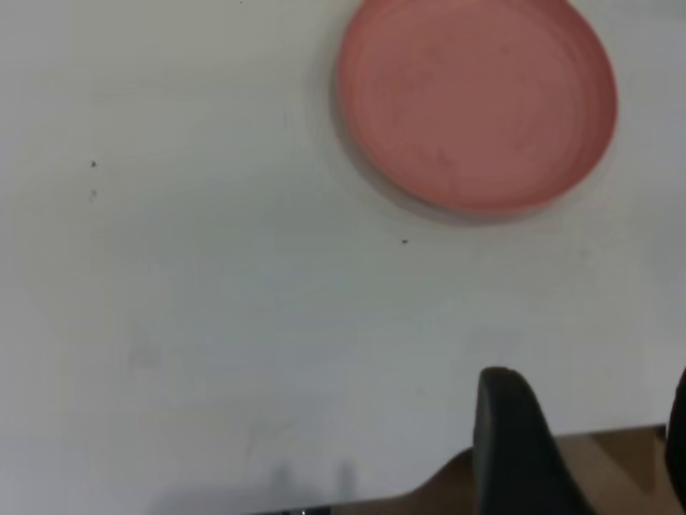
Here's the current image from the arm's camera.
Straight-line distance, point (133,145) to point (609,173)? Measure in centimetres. 32.9 cm
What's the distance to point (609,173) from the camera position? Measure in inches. 18.4 in
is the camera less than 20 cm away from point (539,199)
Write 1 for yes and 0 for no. 0
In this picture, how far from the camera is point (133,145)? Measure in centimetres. 44.0 cm
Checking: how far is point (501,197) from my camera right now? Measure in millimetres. 452 mm
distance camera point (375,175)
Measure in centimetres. 45.2 cm
